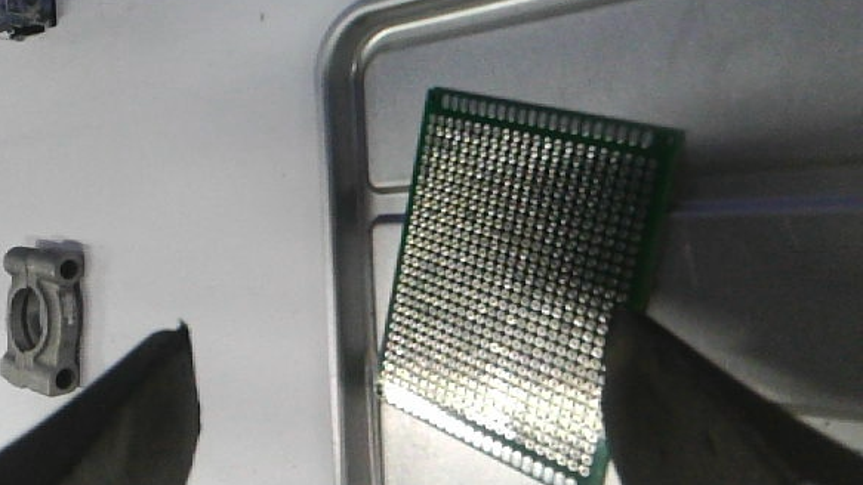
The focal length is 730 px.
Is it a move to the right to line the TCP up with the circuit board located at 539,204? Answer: yes
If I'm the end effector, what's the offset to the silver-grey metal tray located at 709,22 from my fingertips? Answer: In gripper coordinates, the offset from the fingertips to the silver-grey metal tray is 5.9 cm right, 4.9 cm up and 4.6 cm forward.
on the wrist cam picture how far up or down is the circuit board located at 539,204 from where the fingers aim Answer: The up/down move of the end effector in its own frame that lines it up with the circuit board located at 539,204 is 0.9 cm up.
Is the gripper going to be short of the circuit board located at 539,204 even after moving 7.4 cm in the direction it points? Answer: no
